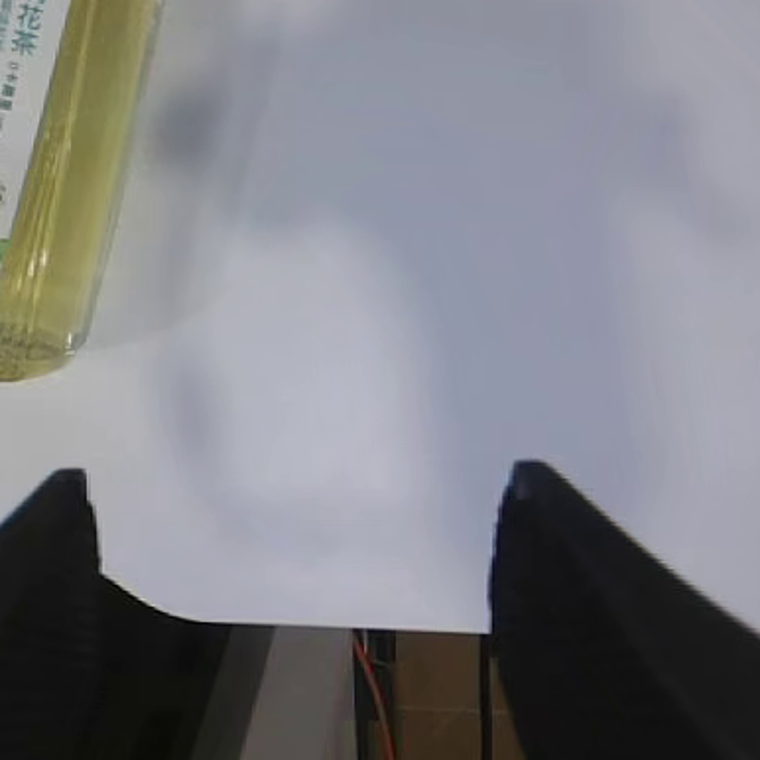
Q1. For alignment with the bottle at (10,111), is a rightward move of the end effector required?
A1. no

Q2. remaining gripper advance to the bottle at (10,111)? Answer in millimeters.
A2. 161 millimeters

